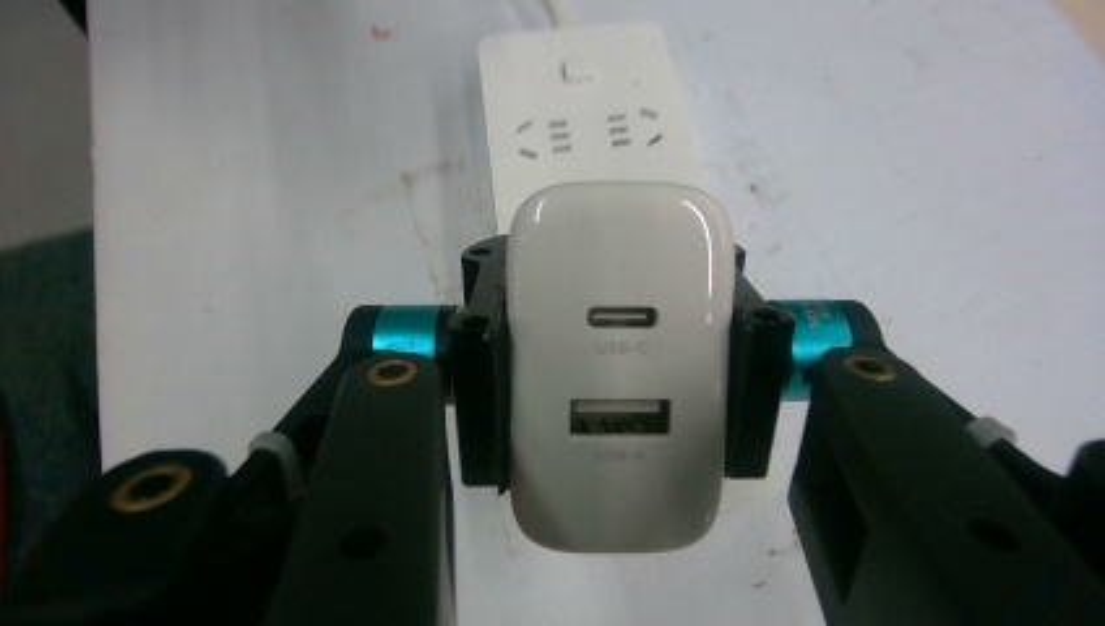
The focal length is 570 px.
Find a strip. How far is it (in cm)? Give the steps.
Pixel: (587, 118)
Opposite edges: (487, 137), (680, 92)
Size in the image = sqrt((680 - 487)^2 + (137 - 92)^2) = 198 px
Actual size: about 8.6 cm
Distance from the camera = focal length * actual size / size in the image = 570 * 8.6 / 198 = 24.8 cm
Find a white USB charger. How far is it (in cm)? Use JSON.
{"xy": [616, 358], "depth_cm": 9.0}
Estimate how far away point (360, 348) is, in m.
0.090
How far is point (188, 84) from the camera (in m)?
0.284
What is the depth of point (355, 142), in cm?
27.1
